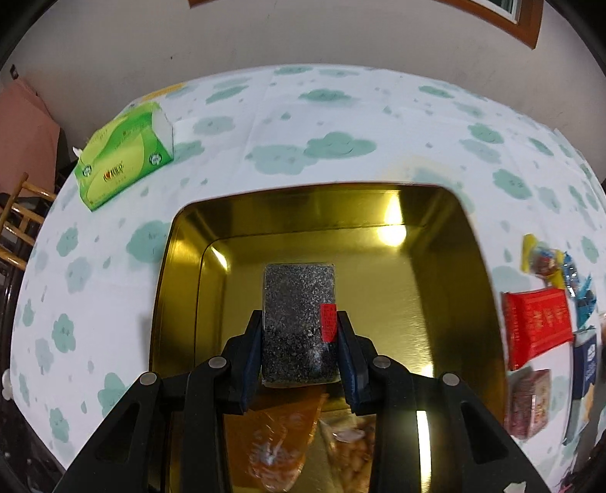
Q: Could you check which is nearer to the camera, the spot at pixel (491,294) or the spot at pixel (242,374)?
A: the spot at pixel (242,374)
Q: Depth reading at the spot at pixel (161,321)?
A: 10.2 cm
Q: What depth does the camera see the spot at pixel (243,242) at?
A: 16.8 cm
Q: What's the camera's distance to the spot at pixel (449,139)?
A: 22.2 cm
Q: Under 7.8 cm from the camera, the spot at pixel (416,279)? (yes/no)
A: no
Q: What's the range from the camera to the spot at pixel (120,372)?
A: 12.8 cm
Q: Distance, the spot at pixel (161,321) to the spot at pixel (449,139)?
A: 32.1 cm
